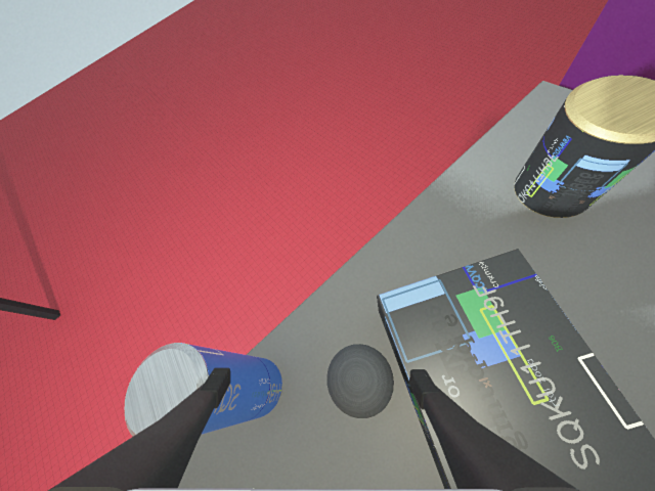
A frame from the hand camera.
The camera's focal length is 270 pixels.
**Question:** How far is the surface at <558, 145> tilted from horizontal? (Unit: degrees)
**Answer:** 90

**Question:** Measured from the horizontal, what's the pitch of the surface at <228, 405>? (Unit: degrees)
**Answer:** 90

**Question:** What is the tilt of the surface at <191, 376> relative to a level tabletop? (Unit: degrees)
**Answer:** 2

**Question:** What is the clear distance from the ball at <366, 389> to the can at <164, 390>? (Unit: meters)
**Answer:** 0.05

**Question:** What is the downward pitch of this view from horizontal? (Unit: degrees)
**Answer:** 61

